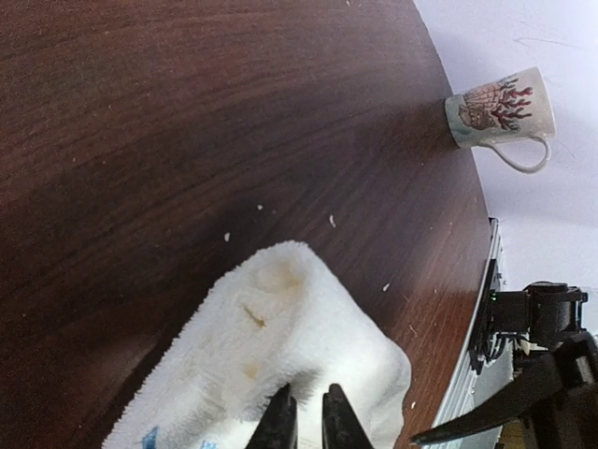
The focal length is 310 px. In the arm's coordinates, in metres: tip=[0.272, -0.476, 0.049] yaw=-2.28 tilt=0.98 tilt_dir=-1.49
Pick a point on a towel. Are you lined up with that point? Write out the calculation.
Towel: pixel (204, 404)
Going straight down, the gripper lands at: (310, 397)
Error right in the picture ≈ -0.027 m
Error up in the picture ≈ -0.004 m
Picture right, in the arm's axes = (cos(yaw), sin(yaw)) = (cos(-2.28), sin(-2.28)) = (-0.651, -0.759)
Picture up, in the arm's axes = (-sin(yaw), cos(yaw)) = (0.759, -0.651)
Move = error right * picture right + error up * picture up = -0.027 * (-0.651, -0.759) + (-0.004) * (0.759, -0.651) = (0.015, 0.023) m
New position = tip + move = (0.272, -0.476) + (0.015, 0.023) = (0.287, -0.453) m
Length of the move = sqrt(0.015^2 + 0.023^2) = 0.027 m
Lined up (within 0.02 m)? 0.027 >= 0.02, so no
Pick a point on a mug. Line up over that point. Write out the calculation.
Mug: pixel (509, 109)
Going straight down, the gripper lands at: (310, 397)
Error right in the picture ≈ 0.284 m
Error up in the picture ≈ 0.241 m
Picture right, in the arm's axes = (cos(yaw), sin(yaw)) = (cos(-2.28), sin(-2.28)) = (-0.651, -0.759)
Picture up, in the arm's axes = (-sin(yaw), cos(yaw)) = (0.759, -0.651)
Move = error right * picture right + error up * picture up = 0.284 * (-0.651, -0.759) + 0.241 * (0.759, -0.651) = (-0.002, -0.372) m
New position = tip + move = (0.272, -0.476) + (-0.002, -0.372) = (0.270, -0.848) m
Length of the move = sqrt((-0.002)^2 + (-0.372)^2) = 0.372 m
Lined up before the move (within 0.02 m)? 0.372 >= 0.02, so no
